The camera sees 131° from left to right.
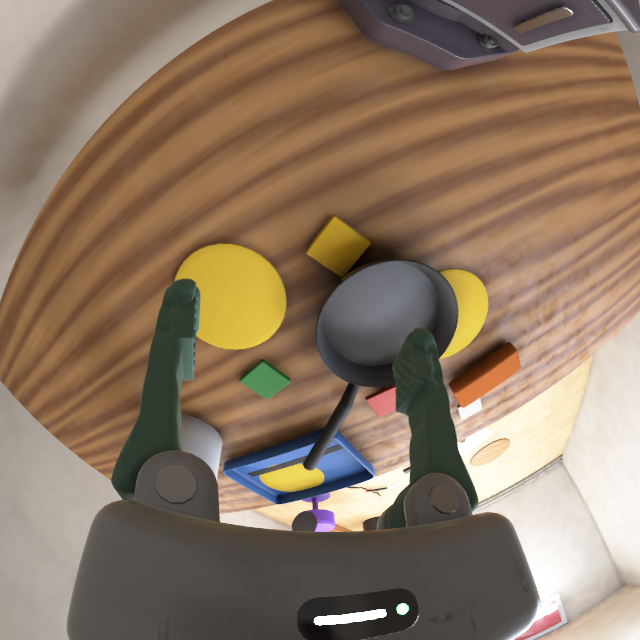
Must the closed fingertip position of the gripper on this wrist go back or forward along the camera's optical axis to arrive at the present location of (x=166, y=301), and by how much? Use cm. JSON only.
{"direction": "back", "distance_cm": 3.2}

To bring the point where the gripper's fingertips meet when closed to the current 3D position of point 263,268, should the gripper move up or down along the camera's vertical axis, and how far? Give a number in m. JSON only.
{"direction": "up", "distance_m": 0.062}

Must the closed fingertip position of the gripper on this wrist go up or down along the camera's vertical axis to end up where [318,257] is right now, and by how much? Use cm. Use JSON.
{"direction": "up", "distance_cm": 7.2}

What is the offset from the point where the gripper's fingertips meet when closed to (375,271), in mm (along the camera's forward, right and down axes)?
(182, 72, -60)

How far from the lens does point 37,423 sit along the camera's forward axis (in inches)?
38.15

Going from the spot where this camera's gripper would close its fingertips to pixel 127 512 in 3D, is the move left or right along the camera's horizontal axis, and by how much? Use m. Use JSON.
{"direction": "left", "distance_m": 0.022}

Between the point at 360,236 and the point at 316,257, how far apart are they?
5.3cm

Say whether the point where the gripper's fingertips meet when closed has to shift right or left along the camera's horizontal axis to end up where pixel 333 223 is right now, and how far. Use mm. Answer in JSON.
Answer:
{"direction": "right", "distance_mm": 22}

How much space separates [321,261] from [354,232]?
4.8 centimetres

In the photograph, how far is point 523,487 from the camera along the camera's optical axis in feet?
9.089

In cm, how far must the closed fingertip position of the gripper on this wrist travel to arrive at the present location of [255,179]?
20.4

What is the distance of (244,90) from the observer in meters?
0.210

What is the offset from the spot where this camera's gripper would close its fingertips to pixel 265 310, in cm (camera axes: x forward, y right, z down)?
(19.8, -5.8, -1.6)

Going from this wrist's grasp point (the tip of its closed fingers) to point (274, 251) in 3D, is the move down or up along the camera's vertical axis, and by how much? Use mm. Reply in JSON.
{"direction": "up", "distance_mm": 80}

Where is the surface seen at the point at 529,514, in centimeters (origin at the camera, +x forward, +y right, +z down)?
(241.5, 287.1, 266.5)

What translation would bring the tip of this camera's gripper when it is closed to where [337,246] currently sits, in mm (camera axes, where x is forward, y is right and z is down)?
(161, 27, -84)

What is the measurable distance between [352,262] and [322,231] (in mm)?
49

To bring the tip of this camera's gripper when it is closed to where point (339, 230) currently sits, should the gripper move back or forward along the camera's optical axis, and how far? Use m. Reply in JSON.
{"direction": "forward", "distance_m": 0.152}

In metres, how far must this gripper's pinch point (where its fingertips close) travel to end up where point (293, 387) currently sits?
0.290

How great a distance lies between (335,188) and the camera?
0.272 meters
